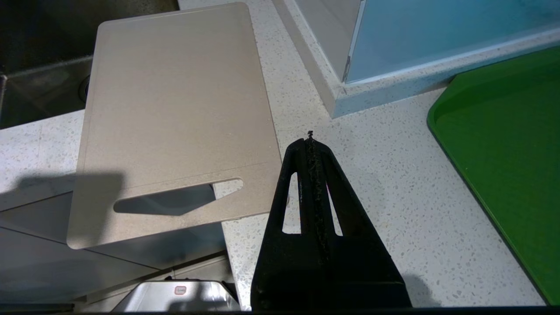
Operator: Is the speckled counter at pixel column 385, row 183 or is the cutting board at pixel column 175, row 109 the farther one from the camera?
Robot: cutting board
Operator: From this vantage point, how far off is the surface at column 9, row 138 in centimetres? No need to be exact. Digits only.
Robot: 37
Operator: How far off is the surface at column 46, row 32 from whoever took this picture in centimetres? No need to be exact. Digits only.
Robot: 64
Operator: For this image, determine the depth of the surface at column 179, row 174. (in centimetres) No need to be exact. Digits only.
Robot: 34
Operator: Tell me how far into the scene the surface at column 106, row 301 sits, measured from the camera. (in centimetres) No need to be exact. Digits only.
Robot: 107
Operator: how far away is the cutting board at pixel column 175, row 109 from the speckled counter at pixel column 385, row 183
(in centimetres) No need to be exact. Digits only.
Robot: 29
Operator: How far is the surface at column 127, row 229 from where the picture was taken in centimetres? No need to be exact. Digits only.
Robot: 31
